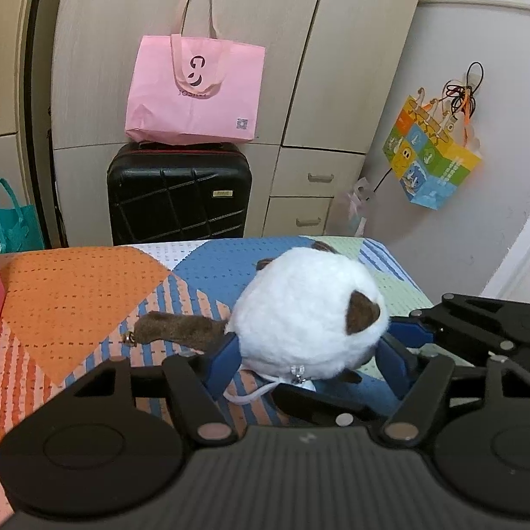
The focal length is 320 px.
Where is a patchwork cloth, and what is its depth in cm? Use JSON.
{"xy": [88, 291], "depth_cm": 18.5}
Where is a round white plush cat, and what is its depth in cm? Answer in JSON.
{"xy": [302, 312], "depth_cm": 14.3}
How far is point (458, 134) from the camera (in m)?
0.704
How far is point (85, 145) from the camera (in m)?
0.677
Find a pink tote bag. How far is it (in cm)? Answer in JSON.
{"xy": [195, 94], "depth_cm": 63.1}
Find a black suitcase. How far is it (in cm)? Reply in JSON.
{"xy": [178, 197], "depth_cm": 68.0}
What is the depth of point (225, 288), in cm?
22.5
